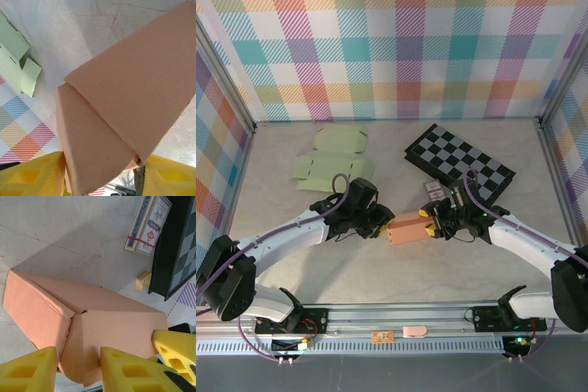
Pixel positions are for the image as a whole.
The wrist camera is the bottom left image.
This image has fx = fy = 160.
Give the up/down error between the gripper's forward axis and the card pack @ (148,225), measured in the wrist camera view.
Up by 6.1 centimetres
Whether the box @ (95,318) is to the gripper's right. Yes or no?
Yes
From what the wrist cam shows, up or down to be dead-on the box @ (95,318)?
Up
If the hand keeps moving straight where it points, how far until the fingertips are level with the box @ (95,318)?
~1.4 centimetres
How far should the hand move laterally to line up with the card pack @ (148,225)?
Right by 10.7 centimetres
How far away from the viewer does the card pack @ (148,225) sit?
~23.7 centimetres
